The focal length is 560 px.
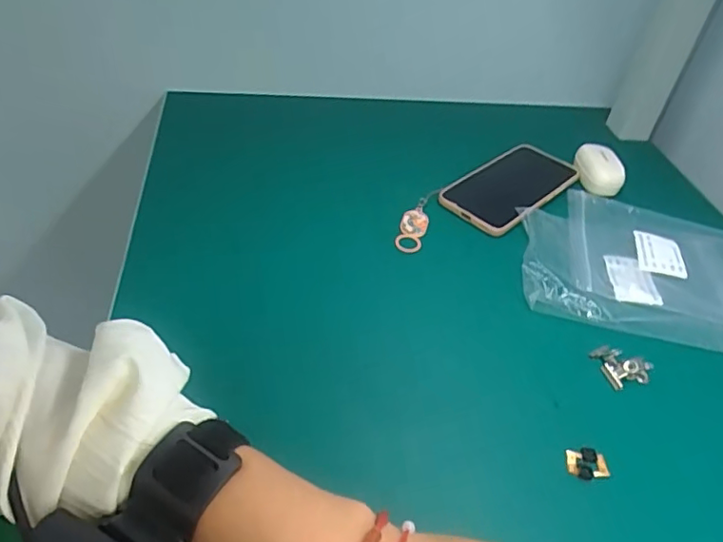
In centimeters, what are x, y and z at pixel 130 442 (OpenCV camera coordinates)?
(-10.0, 7.5, 24.4)

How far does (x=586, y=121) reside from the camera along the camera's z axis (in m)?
0.761

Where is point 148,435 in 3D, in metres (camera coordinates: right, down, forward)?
(-0.095, 0.074, 0.250)

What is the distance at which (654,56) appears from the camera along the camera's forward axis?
662 mm

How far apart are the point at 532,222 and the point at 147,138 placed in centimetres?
45.9

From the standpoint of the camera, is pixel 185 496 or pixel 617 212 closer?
pixel 185 496

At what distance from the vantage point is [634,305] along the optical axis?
1.571 ft

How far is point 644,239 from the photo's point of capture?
1.781 ft

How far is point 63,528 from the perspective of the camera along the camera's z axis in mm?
238

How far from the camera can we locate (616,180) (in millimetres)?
588

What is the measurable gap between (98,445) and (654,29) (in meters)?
0.702

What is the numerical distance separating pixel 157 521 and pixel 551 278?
0.365m

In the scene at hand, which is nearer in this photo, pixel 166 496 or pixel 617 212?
pixel 166 496

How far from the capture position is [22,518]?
0.243 meters

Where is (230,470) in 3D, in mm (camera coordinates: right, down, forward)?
(-58, 88, 247)

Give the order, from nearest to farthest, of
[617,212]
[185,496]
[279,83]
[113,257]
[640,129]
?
[185,496] < [617,212] < [279,83] < [640,129] < [113,257]

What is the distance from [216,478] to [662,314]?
15.49 inches

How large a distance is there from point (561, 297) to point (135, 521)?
360 mm

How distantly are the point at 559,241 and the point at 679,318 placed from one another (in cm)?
12.1

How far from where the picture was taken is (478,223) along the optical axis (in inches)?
21.24

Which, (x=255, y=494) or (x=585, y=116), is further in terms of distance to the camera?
(x=585, y=116)

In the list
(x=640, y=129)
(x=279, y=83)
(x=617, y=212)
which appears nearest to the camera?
(x=617, y=212)

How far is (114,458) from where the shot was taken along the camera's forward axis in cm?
24.2
